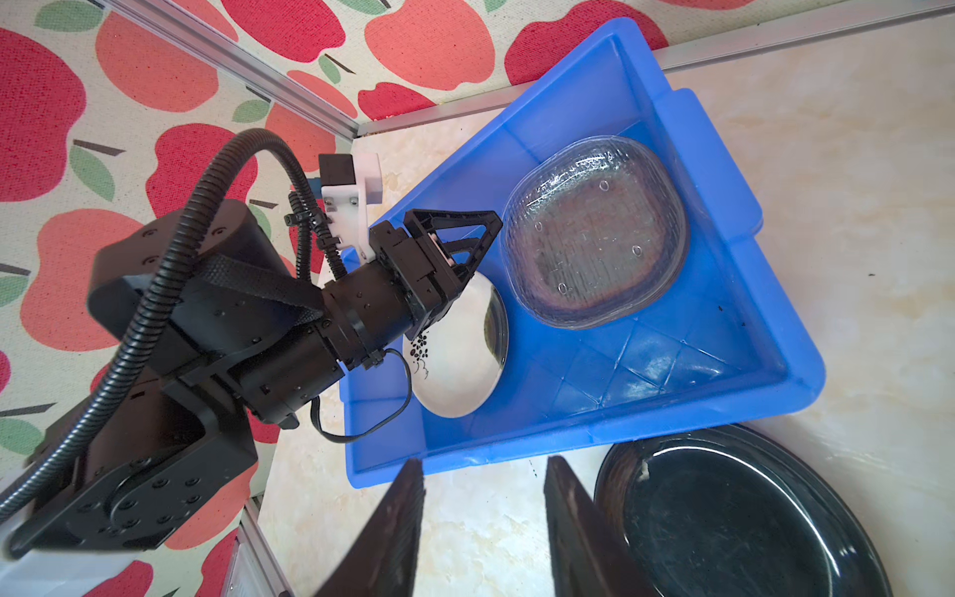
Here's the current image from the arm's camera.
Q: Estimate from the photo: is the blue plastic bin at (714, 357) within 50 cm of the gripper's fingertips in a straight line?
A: Yes
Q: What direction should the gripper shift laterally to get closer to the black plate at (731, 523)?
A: Right
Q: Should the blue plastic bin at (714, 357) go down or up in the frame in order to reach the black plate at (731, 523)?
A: Down
